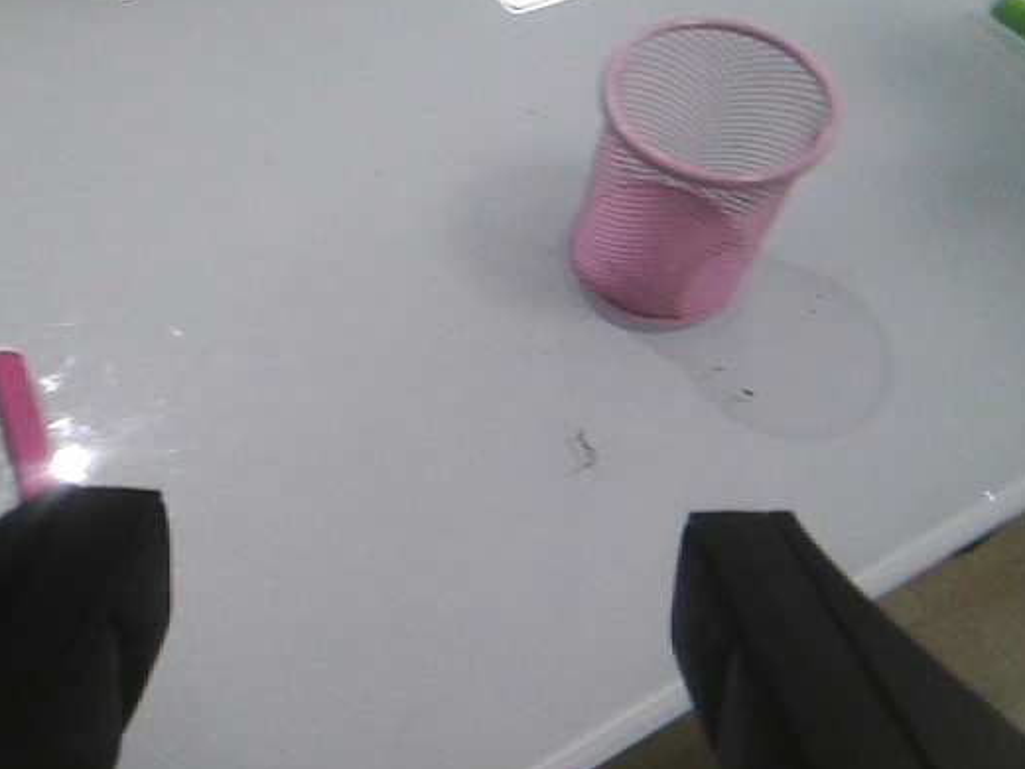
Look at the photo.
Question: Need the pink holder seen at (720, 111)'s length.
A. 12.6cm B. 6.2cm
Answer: A

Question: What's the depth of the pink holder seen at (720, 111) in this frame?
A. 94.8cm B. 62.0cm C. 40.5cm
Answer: C

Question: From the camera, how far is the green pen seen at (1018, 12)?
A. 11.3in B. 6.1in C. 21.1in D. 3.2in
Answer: C

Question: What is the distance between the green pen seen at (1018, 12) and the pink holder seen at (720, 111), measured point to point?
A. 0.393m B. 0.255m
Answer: B

